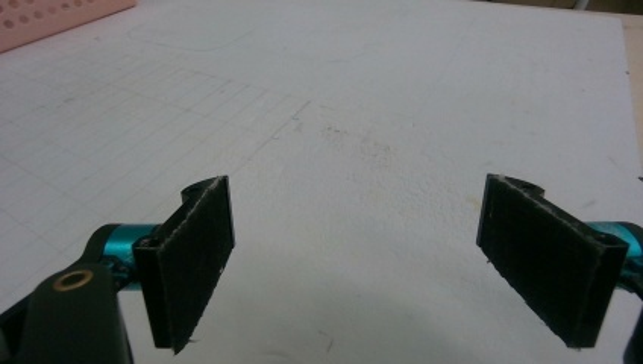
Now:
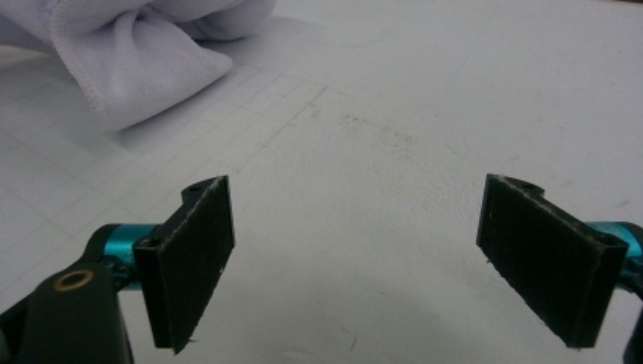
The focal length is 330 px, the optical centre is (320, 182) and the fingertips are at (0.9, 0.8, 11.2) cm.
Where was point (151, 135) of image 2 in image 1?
[139, 152]
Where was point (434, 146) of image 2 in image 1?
[411, 154]
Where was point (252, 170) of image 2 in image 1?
[237, 183]
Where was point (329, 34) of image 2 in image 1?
[314, 50]
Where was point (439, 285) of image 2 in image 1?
[413, 288]
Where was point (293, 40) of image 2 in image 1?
[279, 56]
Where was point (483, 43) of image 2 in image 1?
[460, 54]
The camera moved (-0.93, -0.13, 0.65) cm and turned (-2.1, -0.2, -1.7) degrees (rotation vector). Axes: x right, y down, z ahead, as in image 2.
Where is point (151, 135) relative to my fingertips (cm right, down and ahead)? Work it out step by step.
Match in image 1: (139, 152)
Lens distortion: small
Corrected for the turn = (139, 152) rotated by (2.1, 0.2, 1.7) degrees = (141, 134)
Shift in x = 141 - 151 = -10 px
Pixels from centre = 141 - 320 = -179 px
Depth = (focal length * move right - pixels from centre * move ahead) / shift = (330 * (-0.93) - (-179) * 0.65) / (-10) = (-306.9 - (-116.35)) / (-10) = -190.55 / (-10) = 19.1 cm
Right of the camera = (x - centre x) * depth / focal length = (151 - 320) * 19.1 / 330 = -9.8 cm
Down from the camera = (y - centre y) * depth / focal length = (135 - 182) * 19.1 / 330 = -2.7 cm
Offset = (right, down, depth) - fingertips = (-9.8, -2.7, 19.1) - (0.9, 0.8, 11.2) = (-10.7, -3.5, 7.9) cm
Would the fingertips close on that exact spot? no
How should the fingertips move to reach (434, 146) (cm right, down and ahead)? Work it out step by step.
Match in image 1: (411, 154)
Lens distortion: small
Corrected for the turn = (411, 154) rotated by (2.1, 0.2, 1.7) degrees = (414, 144)
Shift in x = 414 - 434 = -20 px
Pixels from centre = 414 - 320 = 94 px
Depth = (focal length * move right - pixels from centre * move ahead) / shift = (330 * (-0.93) - 94 * 0.65) / (-20) = (-306.9 - 61.1) / (-20) = -368 / (-20) = 18.4 cm
Right of the camera = (x - centre x) * depth / focal length = (434 - 320) * 18.4 / 330 = 6.4 cm
Down from the camera = (y - centre y) * depth / focal length = (146 - 182) * 18.4 / 330 = -2.0 cm
Offset = (right, down, depth) - fingertips = (6.4, -2.0, 18.4) - (0.9, 0.8, 11.2) = (5.5, -2.8, 7.2) cm
Would the fingertips close on that exact spot? no
